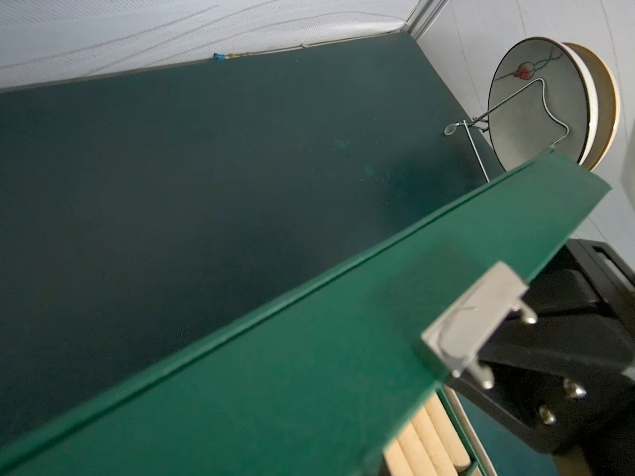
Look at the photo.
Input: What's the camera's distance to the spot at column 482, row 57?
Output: Looks like 51.7 centimeters.
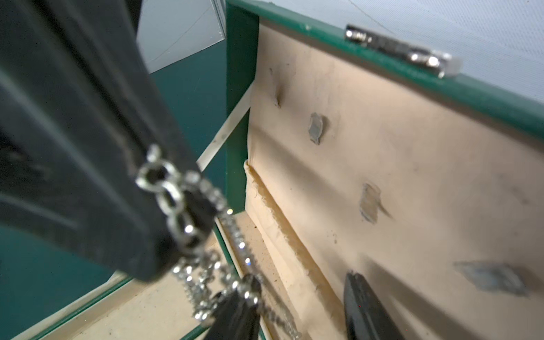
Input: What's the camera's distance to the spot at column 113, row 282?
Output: Looks like 21.0 centimeters.
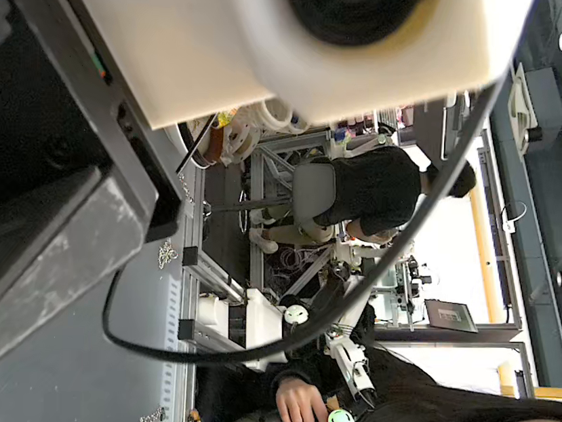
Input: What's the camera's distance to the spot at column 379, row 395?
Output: Looks like 99.0 centimeters.
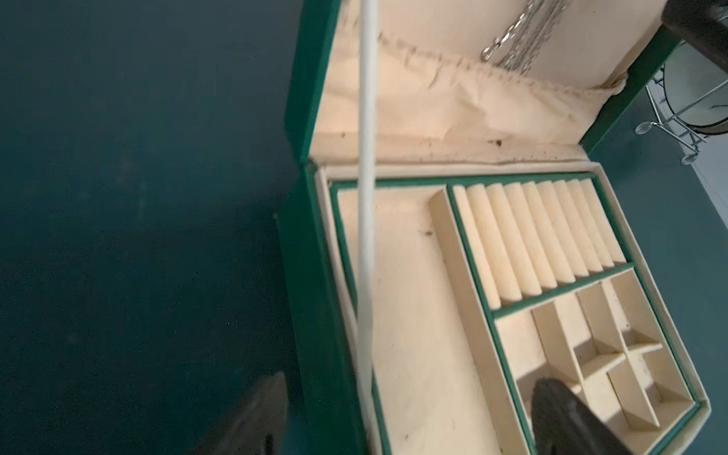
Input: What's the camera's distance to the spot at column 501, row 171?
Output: Looks like 19.8 centimeters.
